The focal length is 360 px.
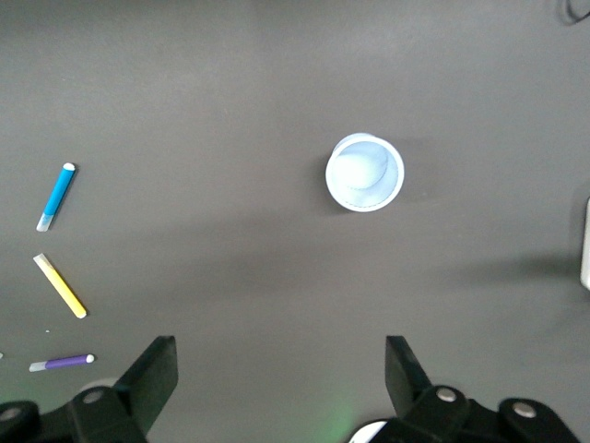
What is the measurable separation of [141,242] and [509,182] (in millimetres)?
572

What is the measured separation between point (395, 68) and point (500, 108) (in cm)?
15.0

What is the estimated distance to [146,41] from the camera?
48.6 centimetres

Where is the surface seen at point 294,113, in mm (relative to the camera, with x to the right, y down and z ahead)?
(-4, -154, 499)

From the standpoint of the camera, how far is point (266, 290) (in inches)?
23.42

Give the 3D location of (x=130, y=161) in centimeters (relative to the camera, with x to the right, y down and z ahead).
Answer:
(-25.6, -9.5, 54.4)

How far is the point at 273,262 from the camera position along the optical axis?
0.577m

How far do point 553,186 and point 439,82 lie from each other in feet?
0.731

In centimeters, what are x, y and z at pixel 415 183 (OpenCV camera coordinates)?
(17.0, -5.7, 51.6)

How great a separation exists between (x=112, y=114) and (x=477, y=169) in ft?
1.755

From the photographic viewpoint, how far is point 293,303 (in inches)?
23.56

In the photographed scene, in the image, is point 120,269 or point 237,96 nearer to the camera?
point 237,96

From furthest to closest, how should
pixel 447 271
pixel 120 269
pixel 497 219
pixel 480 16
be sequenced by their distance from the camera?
pixel 120 269 → pixel 447 271 → pixel 497 219 → pixel 480 16

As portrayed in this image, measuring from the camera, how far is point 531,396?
2.024 feet

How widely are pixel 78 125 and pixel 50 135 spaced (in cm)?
5.2

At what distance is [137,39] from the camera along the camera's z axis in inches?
19.13

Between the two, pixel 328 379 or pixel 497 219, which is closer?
pixel 497 219

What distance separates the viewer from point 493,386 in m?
0.617

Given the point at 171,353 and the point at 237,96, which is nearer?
the point at 171,353

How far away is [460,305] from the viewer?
573 mm

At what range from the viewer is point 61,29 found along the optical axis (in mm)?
491

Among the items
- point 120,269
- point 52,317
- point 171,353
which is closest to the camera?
point 171,353

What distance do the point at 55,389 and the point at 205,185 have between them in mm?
548
